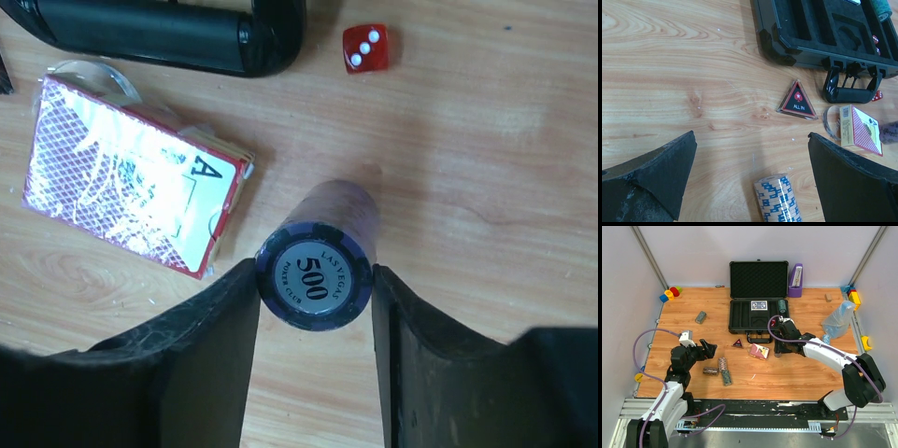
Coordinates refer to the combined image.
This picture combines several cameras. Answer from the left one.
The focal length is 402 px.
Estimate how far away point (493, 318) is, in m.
0.198
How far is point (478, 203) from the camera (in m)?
0.183
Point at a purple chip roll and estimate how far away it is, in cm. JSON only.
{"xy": [315, 280], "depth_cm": 13.0}
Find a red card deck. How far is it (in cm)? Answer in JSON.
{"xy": [131, 196], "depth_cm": 18.2}
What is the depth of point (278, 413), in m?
0.239
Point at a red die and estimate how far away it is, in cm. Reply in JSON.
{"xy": [365, 48], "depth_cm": 15.6}
